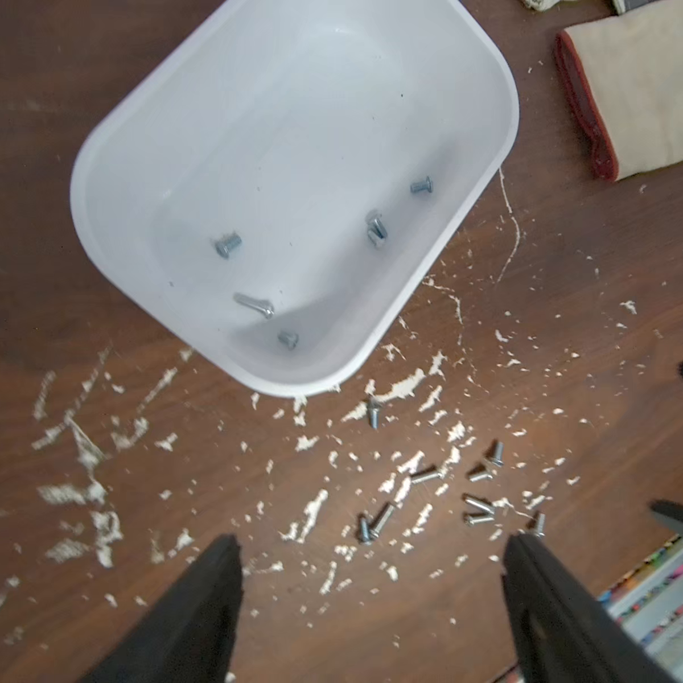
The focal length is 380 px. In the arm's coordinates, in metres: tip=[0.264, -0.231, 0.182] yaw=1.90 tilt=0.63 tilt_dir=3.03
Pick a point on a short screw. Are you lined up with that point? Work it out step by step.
Short screw: pixel (259, 304)
Spot straight below the gripper: (293, 441)
Gap right in the picture ~ -0.024 m
Gap up in the picture ~ 0.083 m
Picture right, in the arm's axes = (cos(yaw), sin(yaw)) = (cos(1.90), sin(1.90)) = (-0.323, 0.946)
Picture up, in the arm's axes = (-sin(yaw), cos(yaw)) = (-0.946, -0.323)
Move = gap right * picture right + gap up * picture up = -0.024 * (-0.323, 0.946) + 0.083 * (-0.946, -0.323) = (-0.071, -0.050) m
Goal = tip + move = (0.264, -0.231) + (-0.071, -0.050) = (0.193, -0.281) m
Distance to move = sqrt((-0.071)**2 + (-0.050)**2) = 0.087 m
Lined up (within 0.02 m)? 0.087 >= 0.02, so no
